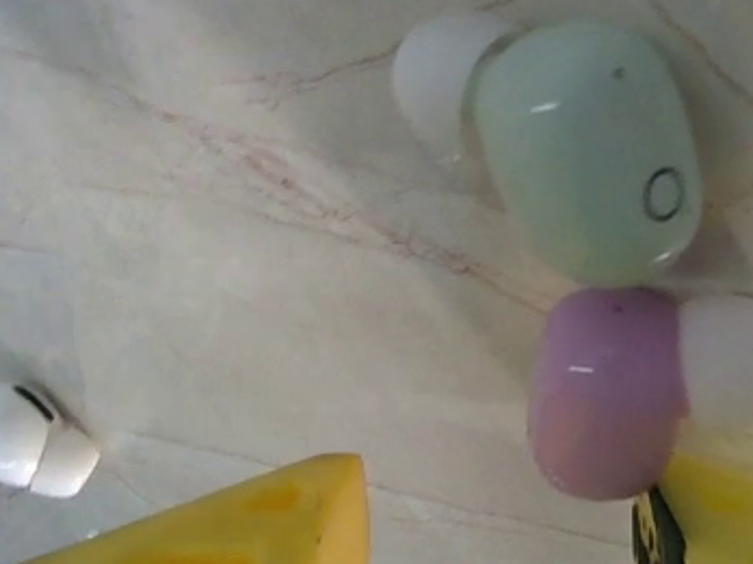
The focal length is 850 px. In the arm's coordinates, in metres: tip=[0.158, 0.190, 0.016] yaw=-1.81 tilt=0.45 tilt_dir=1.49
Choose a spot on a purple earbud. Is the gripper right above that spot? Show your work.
Purple earbud: pixel (602, 398)
Spot straight below the gripper: (530, 442)
Gap right in the image ≈ 0.012 m
Gap up in the image ≈ 0.023 m
Image right, in the arm's axes = (cos(yaw), sin(yaw)) = (cos(-1.81), sin(-1.81)) = (-0.237, -0.972)
Image up, in the arm's axes = (-sin(yaw), cos(yaw)) = (0.972, -0.237)
Move = gap right * image right + gap up * image up = 0.012 * (-0.237, -0.972) + 0.023 * (0.972, -0.237) = (0.020, -0.017) m
Goal = tip + move = (0.158, 0.190) + (0.020, -0.017) = (0.178, 0.173) m
Distance to move = sqrt(0.020^2 + (-0.017)^2) = 0.026 m
Lined up (within 0.02 m)? 0.026 >= 0.02, so no
